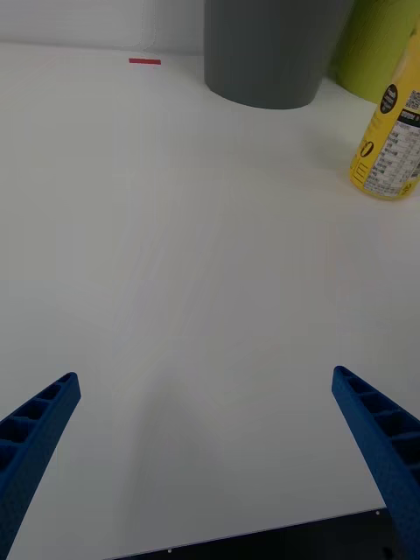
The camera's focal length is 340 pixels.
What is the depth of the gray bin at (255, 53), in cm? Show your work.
Physical size ≈ 15.4 cm
Opposite edges: (205, 54), (331, 54)
Size in pixels = 331 − 205 = 126 px
Depth = focal length × physical size ÷ size in pixels = 340 × 15.4 ÷ 126 = 41.6 cm
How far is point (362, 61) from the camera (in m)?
0.468
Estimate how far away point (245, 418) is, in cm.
17.7
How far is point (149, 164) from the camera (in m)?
0.322
